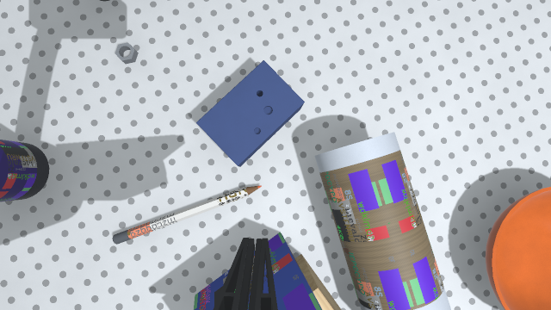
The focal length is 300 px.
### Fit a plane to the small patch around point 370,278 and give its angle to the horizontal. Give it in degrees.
48

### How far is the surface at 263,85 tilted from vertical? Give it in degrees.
89

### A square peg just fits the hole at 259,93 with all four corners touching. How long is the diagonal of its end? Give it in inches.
0.2

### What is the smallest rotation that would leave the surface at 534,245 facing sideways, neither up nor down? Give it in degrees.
90

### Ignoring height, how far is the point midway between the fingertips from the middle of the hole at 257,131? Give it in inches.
2.6

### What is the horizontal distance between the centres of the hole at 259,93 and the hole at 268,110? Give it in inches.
0.6

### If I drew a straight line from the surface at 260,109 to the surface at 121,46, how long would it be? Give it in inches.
5.8

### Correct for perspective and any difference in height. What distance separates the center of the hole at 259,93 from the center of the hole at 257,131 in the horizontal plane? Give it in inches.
1.3

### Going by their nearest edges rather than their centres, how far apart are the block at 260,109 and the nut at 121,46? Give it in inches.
3.6

